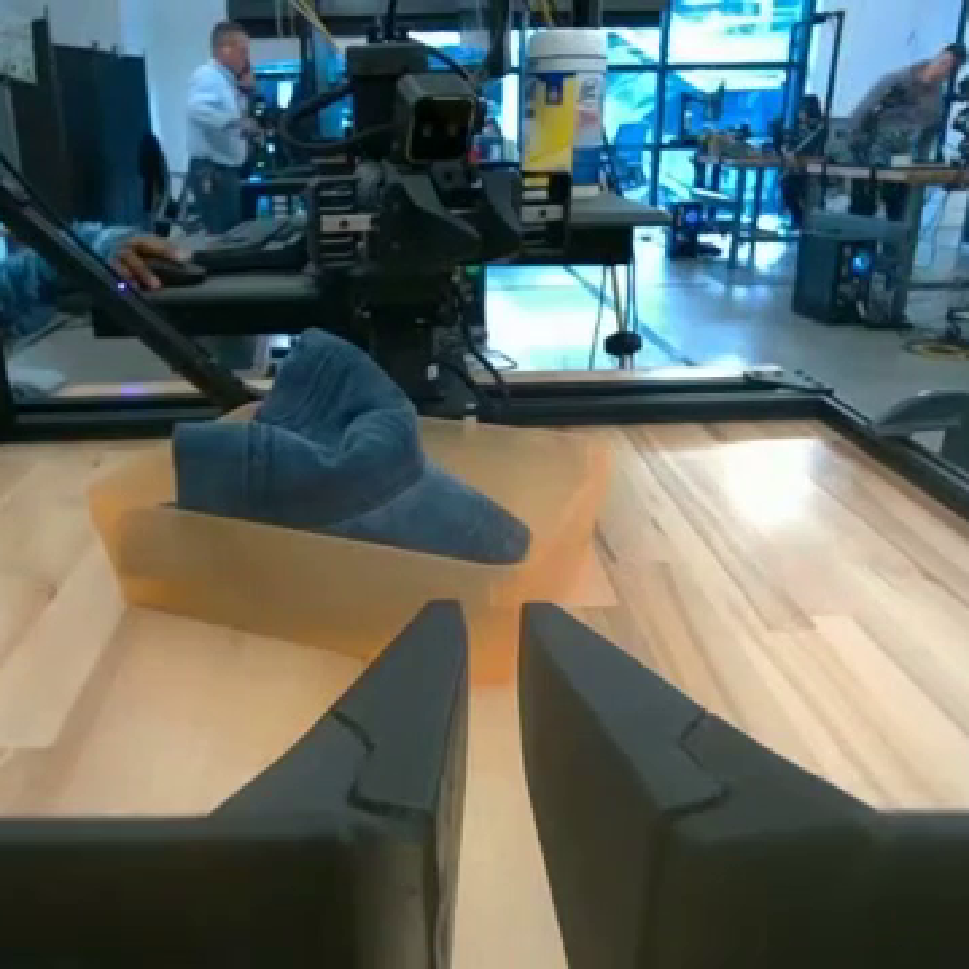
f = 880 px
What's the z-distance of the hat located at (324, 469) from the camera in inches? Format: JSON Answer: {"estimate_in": 17.8}
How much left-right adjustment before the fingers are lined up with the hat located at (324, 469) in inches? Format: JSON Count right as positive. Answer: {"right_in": -2.4}
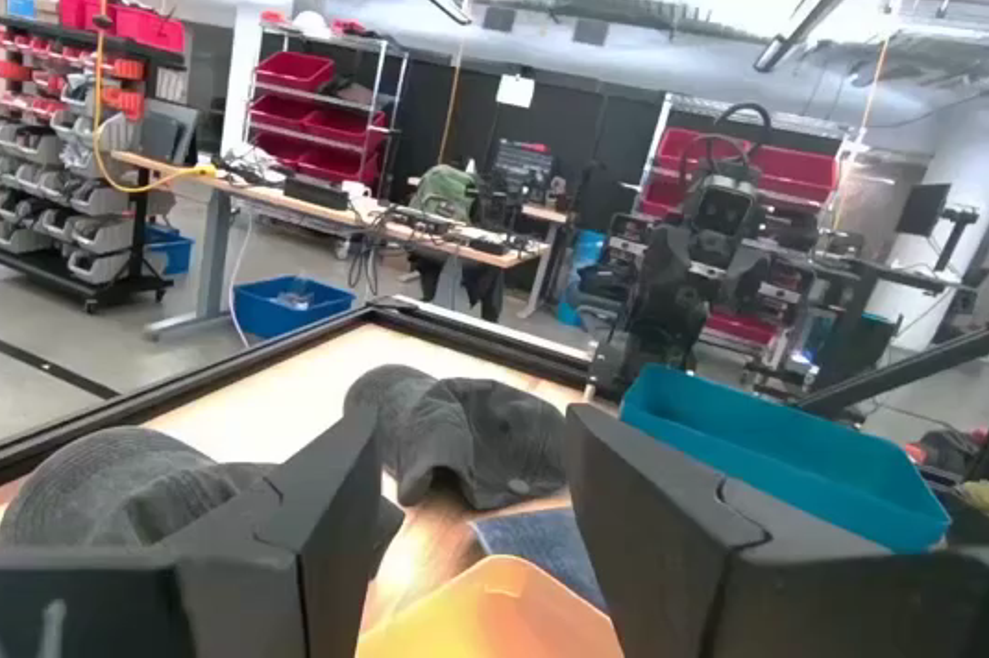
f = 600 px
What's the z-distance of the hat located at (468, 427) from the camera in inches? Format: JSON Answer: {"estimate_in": 19.0}
